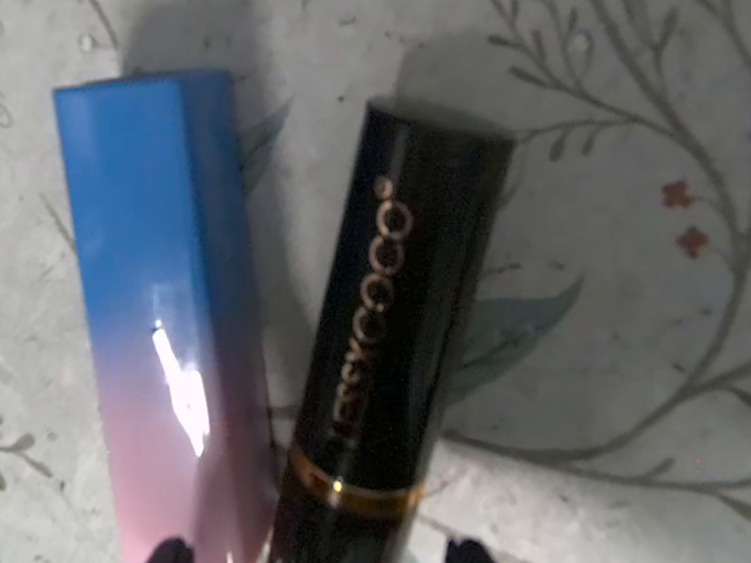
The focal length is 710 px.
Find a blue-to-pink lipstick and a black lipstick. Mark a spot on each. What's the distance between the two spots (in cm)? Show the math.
Blue-to-pink lipstick: pixel (162, 308), depth ≈ 9.2 cm
Black lipstick: pixel (385, 348), depth ≈ 8.8 cm
Gap across the image ≈ 2.9 cm
Depth gap = 9.2 − 8.8 = 0.4 cm
Total distance = √(gap across the image² + depth gap²) = √(2.9² + 0.4²) = 2.9 cm
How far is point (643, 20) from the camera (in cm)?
9.1
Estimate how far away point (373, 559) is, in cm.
9.7
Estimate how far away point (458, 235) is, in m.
0.084
